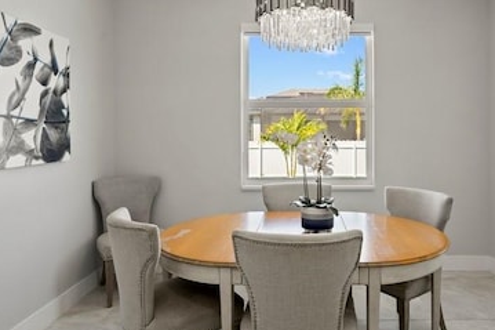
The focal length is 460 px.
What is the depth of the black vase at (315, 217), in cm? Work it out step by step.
Edge pixels: (300, 219), (334, 219)
Actual size ~ 18.0 cm
Apparent size = 334 - 300 = 34 px
Distance from the camera = focal length * actual size / apparent size = 460 * 18.0 / 34 = 243.5 cm
